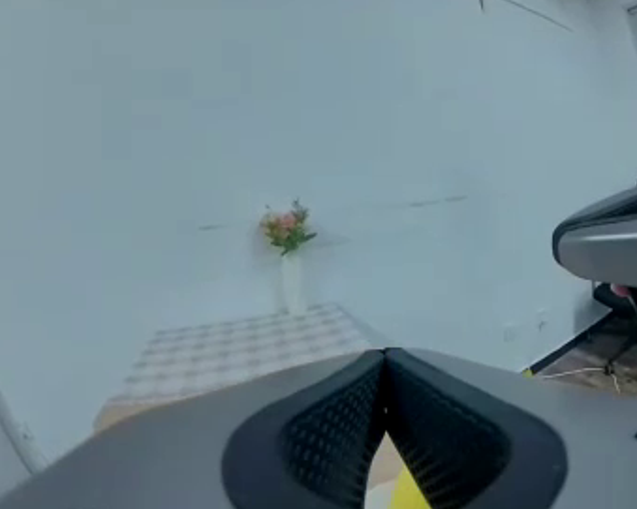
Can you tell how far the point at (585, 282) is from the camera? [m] 1.310
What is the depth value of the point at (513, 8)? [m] 0.958
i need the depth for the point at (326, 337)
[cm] 74.8
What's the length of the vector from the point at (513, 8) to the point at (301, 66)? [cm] 131.4
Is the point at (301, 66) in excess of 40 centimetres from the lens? yes
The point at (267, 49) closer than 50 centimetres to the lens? no
